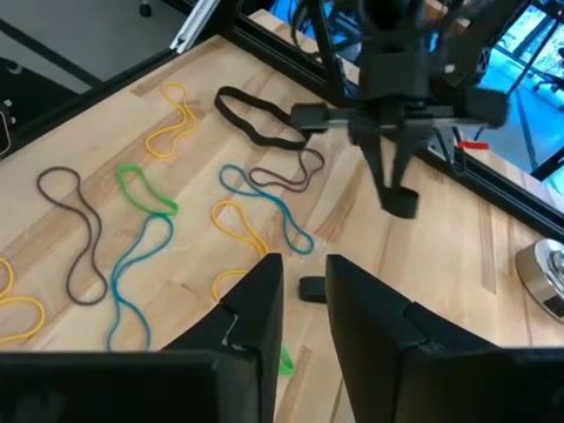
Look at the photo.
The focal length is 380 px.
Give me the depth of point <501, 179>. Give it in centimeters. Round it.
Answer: About 67 cm from the camera.
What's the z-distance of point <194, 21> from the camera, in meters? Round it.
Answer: Looks like 0.55 m.
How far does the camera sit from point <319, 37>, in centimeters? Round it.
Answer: Roughly 59 cm.
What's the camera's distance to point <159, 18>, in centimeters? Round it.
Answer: Estimated at 233 cm.
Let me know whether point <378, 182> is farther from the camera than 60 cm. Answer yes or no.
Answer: no
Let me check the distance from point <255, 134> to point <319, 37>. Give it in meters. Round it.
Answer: Straight line: 0.22 m.
